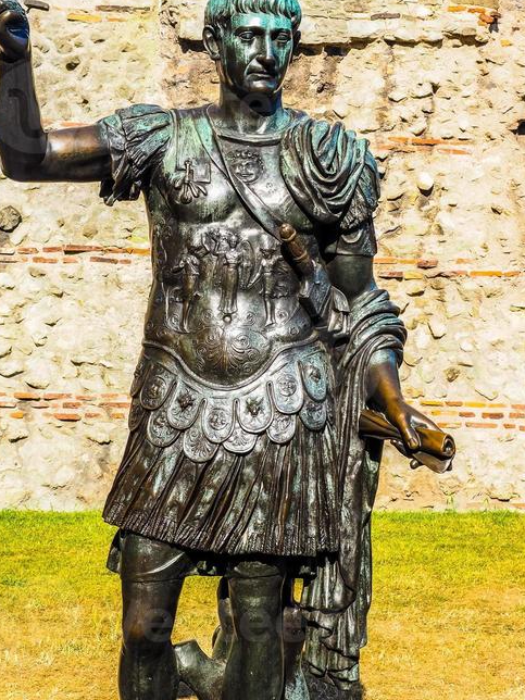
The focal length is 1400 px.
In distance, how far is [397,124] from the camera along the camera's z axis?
10.3 metres

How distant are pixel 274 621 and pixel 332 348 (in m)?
0.80

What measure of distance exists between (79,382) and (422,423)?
21.1 feet

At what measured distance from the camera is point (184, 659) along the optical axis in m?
3.91

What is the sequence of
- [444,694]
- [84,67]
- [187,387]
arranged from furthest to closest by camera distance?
[84,67]
[444,694]
[187,387]

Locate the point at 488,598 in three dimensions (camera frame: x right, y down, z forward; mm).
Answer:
(1270, 1395, 7805)

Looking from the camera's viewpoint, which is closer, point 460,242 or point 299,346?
point 299,346

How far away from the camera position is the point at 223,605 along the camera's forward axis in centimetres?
407

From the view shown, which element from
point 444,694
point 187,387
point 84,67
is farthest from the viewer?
point 84,67

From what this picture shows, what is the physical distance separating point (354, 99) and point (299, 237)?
6.71 metres

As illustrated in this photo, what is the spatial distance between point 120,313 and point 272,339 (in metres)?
6.38

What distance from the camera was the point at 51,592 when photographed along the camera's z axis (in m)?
7.67

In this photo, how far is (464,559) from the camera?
340 inches

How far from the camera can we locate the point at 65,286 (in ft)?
32.8

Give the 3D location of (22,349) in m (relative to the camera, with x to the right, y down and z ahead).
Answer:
(-1.71, 0.00, 10.00)

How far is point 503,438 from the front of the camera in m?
10.2

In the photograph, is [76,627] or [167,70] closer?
[76,627]

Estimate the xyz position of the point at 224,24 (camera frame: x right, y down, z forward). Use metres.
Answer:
(-0.10, -0.86, 3.72)

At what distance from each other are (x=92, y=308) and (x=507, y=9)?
3822mm

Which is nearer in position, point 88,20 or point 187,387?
point 187,387

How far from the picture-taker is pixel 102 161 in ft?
12.3

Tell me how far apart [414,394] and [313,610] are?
6414 mm

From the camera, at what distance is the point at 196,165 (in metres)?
3.74
